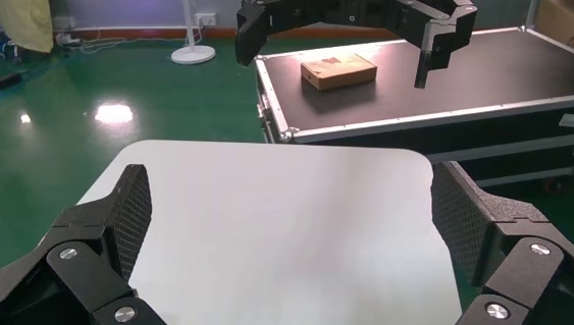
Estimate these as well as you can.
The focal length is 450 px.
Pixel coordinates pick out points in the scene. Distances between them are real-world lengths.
Measure the point at <209, 71> to the point at <417, 103>, straight line. A rough figure will do.
2.0 m

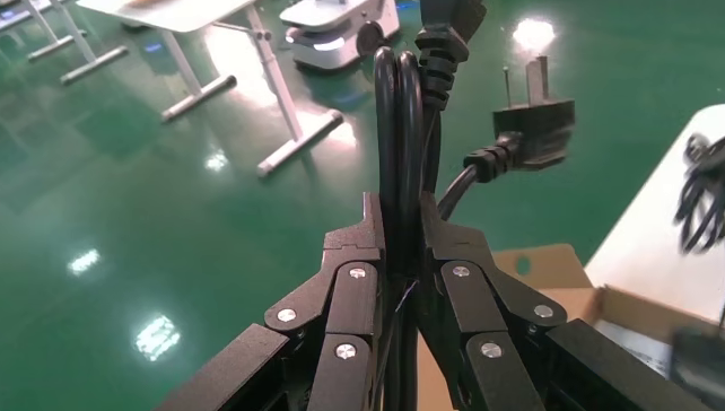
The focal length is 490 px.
Measure the point at <17, 383> to the point at <0, 12>, straight line. A rough figure will do.
4.4 m

